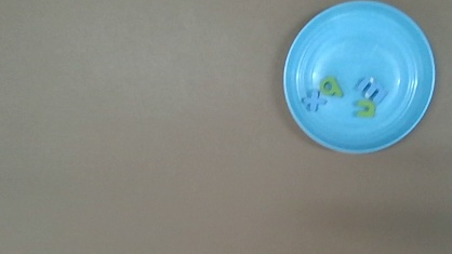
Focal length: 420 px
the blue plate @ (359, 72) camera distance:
57.8 centimeters.
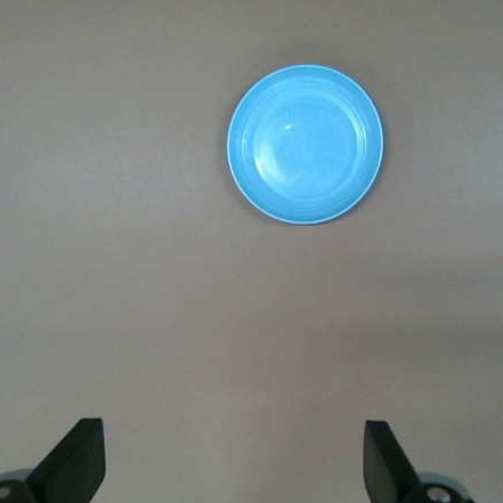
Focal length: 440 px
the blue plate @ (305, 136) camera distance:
58.5 centimeters.
